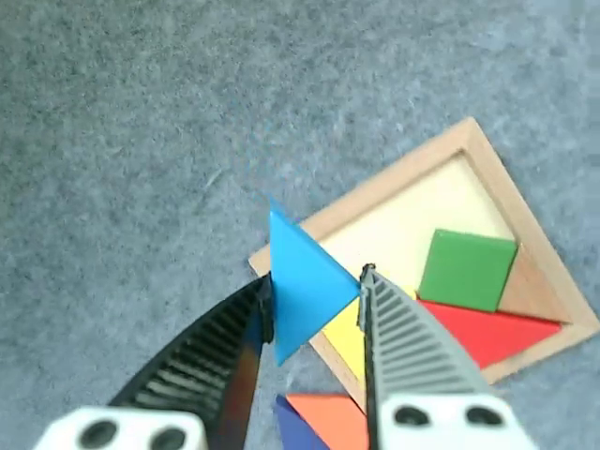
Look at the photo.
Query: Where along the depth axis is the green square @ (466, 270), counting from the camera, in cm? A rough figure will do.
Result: It's roughly 19 centimeters from the lens.
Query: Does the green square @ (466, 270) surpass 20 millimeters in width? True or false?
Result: True
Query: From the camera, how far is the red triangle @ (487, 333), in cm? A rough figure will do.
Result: I'd estimate 20 centimeters.
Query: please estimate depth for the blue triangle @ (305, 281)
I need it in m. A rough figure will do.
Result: Approximately 0.13 meters.
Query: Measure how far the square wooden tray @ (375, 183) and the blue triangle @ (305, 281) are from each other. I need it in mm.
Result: They're about 84 millimeters apart.
